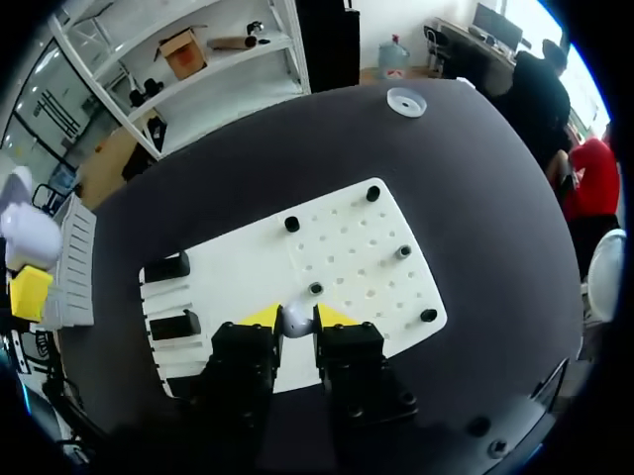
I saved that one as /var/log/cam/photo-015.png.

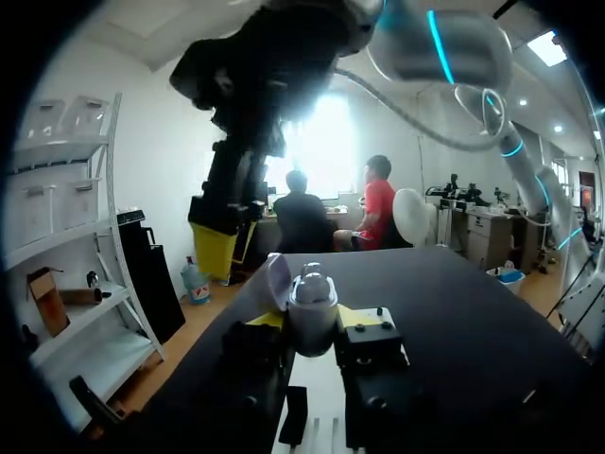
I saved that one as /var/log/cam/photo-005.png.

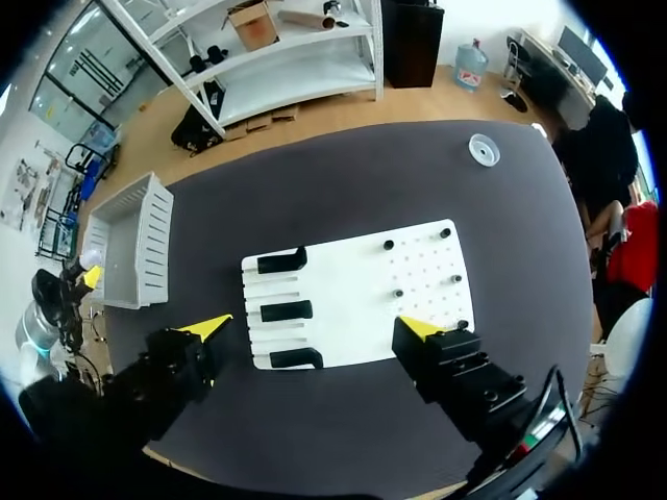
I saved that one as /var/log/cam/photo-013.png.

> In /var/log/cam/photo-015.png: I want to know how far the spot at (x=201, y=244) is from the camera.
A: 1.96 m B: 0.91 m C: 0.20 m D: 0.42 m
C: 0.20 m
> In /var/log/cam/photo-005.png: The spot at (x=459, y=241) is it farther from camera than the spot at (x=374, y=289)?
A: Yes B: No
A: Yes
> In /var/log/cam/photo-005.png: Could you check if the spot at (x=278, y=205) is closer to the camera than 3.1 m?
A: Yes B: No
A: Yes
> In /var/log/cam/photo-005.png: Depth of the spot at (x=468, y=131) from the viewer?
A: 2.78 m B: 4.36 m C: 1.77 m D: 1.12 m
C: 1.77 m
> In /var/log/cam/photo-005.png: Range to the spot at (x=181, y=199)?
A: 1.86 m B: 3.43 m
A: 1.86 m
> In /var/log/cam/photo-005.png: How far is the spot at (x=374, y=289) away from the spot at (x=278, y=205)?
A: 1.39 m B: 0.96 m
A: 1.39 m
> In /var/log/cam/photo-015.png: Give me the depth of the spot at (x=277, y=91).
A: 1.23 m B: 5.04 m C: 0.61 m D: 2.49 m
A: 1.23 m
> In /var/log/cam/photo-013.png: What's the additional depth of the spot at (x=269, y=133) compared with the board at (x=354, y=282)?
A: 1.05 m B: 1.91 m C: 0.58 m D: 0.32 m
A: 1.05 m
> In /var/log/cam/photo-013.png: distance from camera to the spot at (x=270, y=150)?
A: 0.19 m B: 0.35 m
B: 0.35 m
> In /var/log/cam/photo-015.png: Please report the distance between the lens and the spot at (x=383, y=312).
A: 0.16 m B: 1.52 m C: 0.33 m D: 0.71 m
A: 0.16 m
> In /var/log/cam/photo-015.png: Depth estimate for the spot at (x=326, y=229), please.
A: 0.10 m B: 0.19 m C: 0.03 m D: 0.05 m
B: 0.19 m
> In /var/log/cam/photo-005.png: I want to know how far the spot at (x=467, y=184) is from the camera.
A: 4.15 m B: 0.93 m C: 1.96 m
C: 1.96 m
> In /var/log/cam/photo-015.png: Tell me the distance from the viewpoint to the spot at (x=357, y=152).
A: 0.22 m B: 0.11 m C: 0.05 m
A: 0.22 m
